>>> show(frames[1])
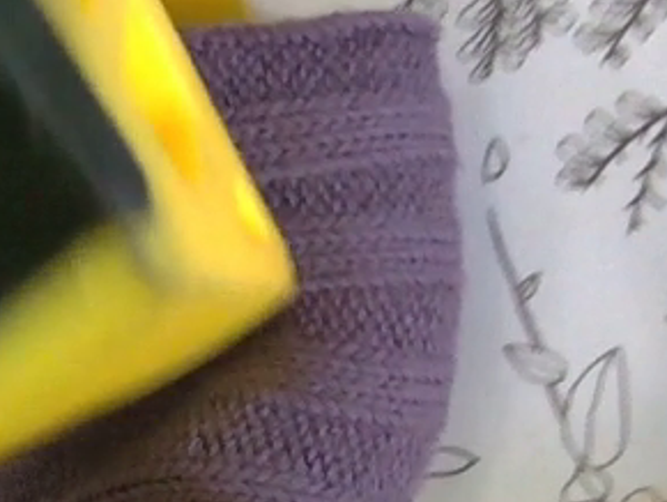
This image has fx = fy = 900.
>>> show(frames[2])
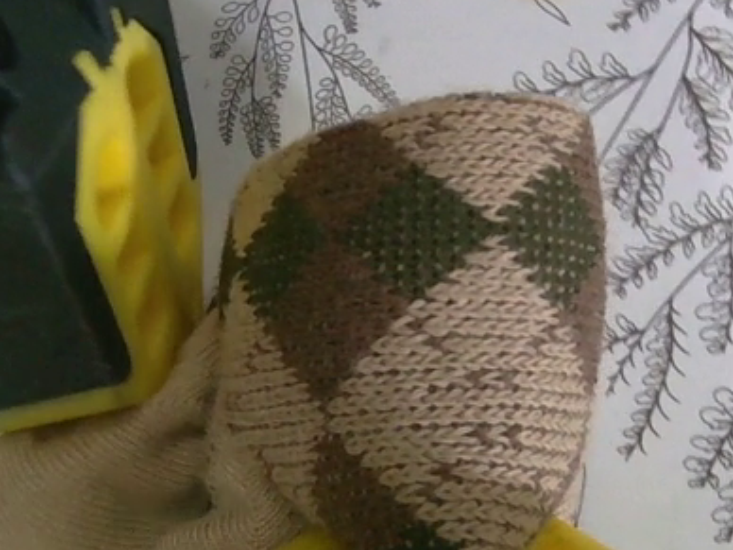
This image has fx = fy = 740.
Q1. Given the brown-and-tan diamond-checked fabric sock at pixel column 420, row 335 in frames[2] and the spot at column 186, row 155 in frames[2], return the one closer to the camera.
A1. The brown-and-tan diamond-checked fabric sock at pixel column 420, row 335 in frames[2]

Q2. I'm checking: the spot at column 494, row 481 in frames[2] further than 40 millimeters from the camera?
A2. Yes

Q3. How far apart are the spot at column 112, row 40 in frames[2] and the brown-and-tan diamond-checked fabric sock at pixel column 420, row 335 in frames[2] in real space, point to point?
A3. 50 millimeters

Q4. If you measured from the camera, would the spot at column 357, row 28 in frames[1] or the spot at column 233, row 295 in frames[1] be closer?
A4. The spot at column 233, row 295 in frames[1]

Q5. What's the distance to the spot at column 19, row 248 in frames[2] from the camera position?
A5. 75 millimeters

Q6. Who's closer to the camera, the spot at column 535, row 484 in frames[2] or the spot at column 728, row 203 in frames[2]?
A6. The spot at column 535, row 484 in frames[2]

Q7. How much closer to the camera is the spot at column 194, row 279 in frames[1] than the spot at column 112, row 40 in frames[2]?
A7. 43 millimeters

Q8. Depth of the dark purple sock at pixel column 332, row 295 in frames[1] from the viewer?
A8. 75 millimeters

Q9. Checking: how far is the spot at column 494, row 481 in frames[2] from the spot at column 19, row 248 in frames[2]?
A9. 51 millimeters

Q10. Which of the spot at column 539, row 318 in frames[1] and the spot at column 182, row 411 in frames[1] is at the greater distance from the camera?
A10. The spot at column 539, row 318 in frames[1]

